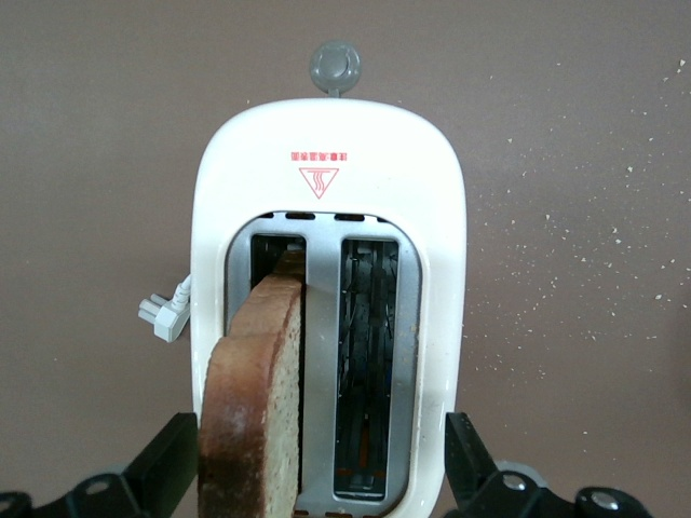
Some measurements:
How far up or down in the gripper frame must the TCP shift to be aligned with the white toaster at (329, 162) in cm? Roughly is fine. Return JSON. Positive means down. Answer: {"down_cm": -10}
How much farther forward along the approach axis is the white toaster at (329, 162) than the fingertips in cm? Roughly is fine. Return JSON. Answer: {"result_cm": 2}
